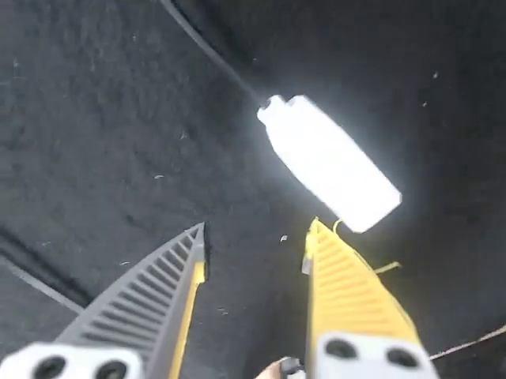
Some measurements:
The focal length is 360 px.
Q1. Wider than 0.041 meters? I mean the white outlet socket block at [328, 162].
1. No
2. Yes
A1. 1.

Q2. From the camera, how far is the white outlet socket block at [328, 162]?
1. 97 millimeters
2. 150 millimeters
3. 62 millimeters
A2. 2.

